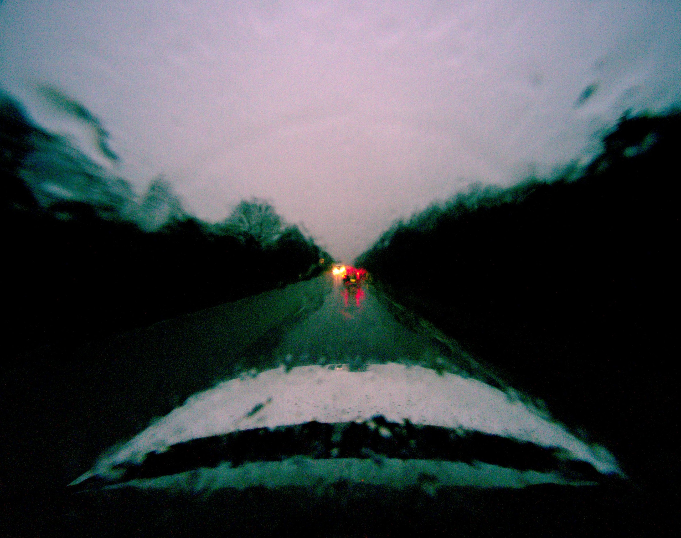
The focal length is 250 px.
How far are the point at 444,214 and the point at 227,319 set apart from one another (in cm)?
2359

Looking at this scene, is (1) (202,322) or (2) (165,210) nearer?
(1) (202,322)

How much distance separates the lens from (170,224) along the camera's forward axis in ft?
49.5

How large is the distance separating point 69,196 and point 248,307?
833cm

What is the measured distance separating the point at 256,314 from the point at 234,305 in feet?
8.22

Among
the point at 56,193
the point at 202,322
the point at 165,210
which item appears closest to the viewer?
the point at 202,322

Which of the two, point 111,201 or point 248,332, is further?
point 111,201

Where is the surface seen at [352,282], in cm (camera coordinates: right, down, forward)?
(66, 135, 2336)

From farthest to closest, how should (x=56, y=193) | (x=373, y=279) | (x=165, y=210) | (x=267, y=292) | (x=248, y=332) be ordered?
(x=373, y=279), (x=267, y=292), (x=165, y=210), (x=56, y=193), (x=248, y=332)

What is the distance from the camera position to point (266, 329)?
669 centimetres

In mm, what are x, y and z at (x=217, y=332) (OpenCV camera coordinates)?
(-3168, 1598, 6311)

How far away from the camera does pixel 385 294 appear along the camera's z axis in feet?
48.0

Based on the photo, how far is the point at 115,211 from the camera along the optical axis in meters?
11.9

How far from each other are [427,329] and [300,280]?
29.2 m

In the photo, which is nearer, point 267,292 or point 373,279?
point 267,292

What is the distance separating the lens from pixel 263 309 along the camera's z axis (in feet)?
33.2

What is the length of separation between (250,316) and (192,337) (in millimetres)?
2397

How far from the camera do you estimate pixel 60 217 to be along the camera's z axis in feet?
34.6

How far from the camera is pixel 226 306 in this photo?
11.2 m

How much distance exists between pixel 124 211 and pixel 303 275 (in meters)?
23.5

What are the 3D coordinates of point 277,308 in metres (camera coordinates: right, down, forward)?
(-2.69, 1.62, 10.11)

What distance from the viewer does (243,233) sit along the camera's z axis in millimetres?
28268

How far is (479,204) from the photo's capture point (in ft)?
51.2
